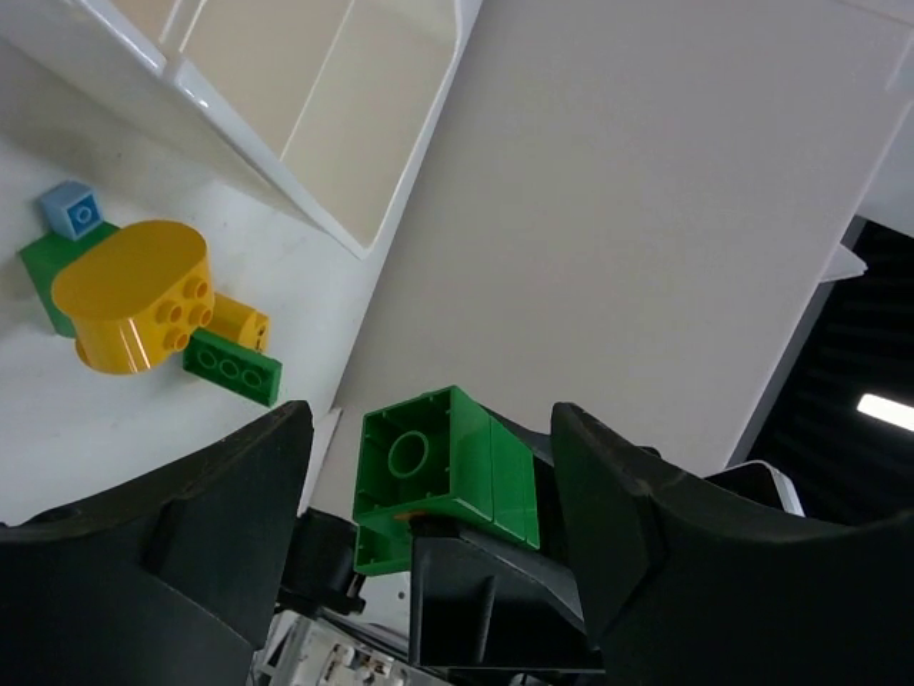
<question>The round yellow brick at column 136, row 293 and the flat green brick at column 232, row 365: which one is nearer to the camera?
a: the flat green brick b: the round yellow brick</question>
<answer>b</answer>
<question>narrower than 2 inches, the light-blue brick at column 72, row 210?
a: No b: Yes</question>
<answer>b</answer>
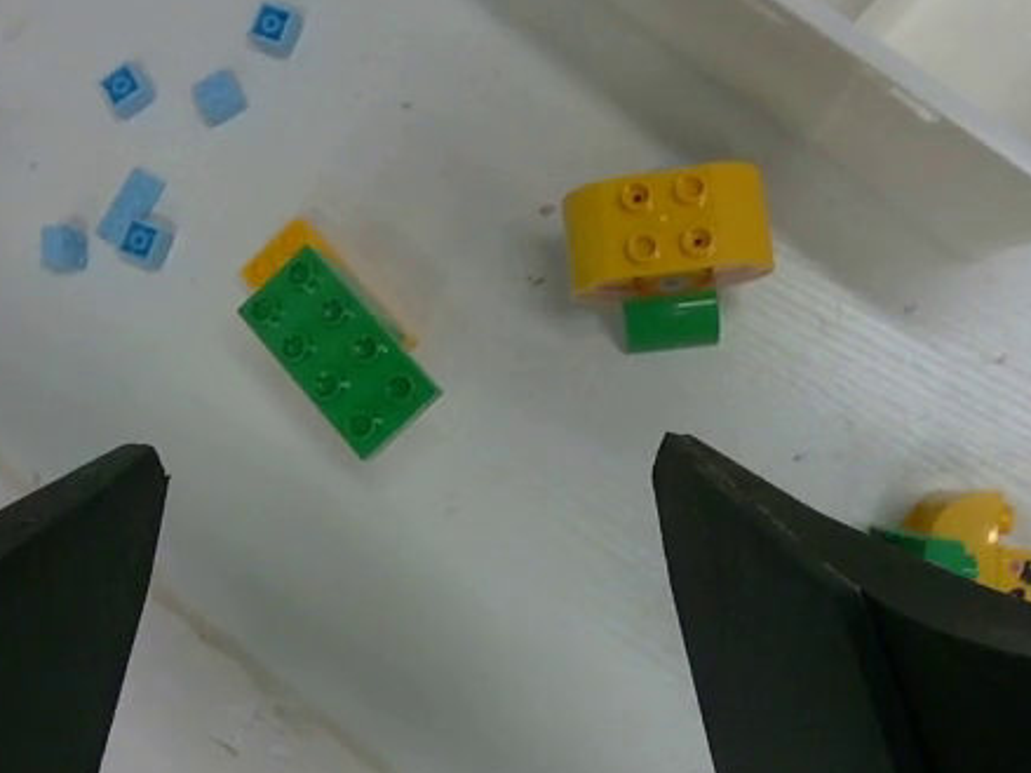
<question>narrower than 2 inches, the green brick at column 341, row 348?
a: No b: Yes</question>
<answer>b</answer>
